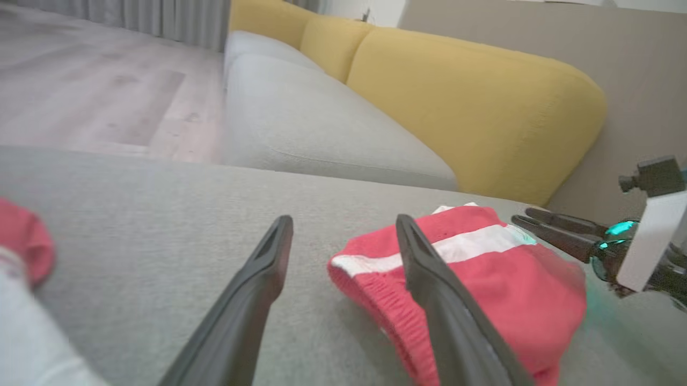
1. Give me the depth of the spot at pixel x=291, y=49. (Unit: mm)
That's 2008 mm.
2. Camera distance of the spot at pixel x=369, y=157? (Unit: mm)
Roughly 568 mm from the viewpoint.
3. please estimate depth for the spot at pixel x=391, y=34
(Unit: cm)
It's roughly 121.3 cm from the lens.
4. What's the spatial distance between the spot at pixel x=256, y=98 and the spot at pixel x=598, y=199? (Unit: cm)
Roughly 98.8 cm.
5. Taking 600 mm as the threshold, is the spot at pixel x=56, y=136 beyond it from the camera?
Yep.
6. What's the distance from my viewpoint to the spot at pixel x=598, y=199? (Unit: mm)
713 mm from the camera.
